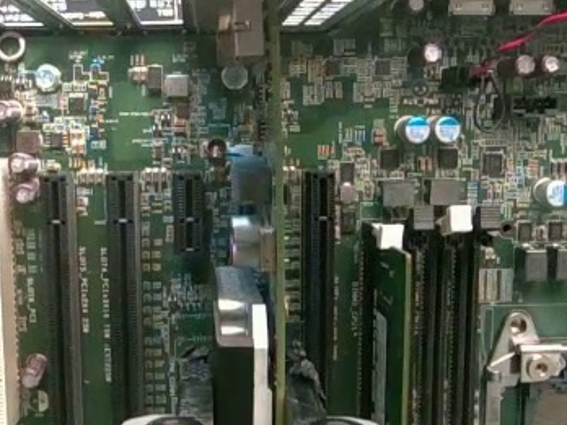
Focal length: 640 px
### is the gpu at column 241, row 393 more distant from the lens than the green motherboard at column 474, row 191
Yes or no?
No.

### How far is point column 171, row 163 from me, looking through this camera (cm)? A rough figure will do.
I'd estimate 20cm.

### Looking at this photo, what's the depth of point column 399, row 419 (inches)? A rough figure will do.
8in, roughly.

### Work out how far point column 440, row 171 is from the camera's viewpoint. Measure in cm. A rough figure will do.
Close to 21cm.

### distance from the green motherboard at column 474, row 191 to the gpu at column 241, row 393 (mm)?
roughly 113mm

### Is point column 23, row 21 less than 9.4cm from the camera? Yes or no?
No.

